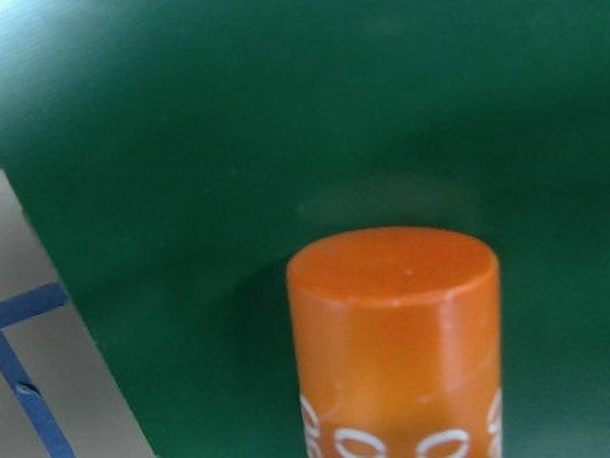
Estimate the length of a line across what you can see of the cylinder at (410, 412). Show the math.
Real span ≈ 4.3 cm
Endpoints: (303, 414), (501, 411)
Span in the image = √((501 − 303)² + (414 − 411)²) = 198 px
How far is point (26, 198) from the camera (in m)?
0.169
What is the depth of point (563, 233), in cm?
16.2
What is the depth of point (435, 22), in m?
0.149
